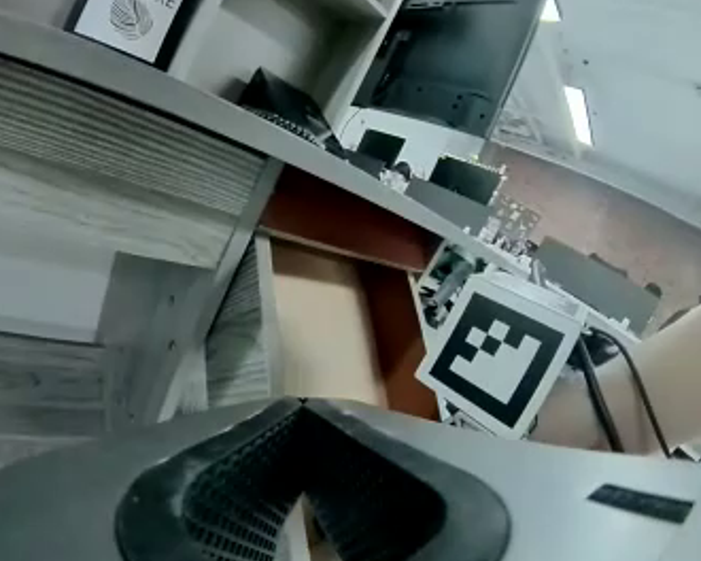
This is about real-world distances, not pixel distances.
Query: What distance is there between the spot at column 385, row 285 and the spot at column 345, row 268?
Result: 4.7 centimeters
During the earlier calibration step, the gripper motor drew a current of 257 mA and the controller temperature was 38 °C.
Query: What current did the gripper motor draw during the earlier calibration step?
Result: 257 mA.
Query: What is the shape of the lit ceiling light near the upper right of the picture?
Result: A long, narrow rectangle.
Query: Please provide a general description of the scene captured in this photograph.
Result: The photograph shows a tilted view of an indoor workspace, with a dark gripper at the bottom edge and an open, empty-looking drawer beyond it. A black-and-white printed marker is mounted to the right of the drawer, and several screens are visible in the background. Bright ceiling lights appear at the upper right.
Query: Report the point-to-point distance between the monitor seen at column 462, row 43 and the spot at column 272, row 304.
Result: 106.4 centimeters
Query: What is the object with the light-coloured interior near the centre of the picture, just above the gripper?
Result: An open drawer.
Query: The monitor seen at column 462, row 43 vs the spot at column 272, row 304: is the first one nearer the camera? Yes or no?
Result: No
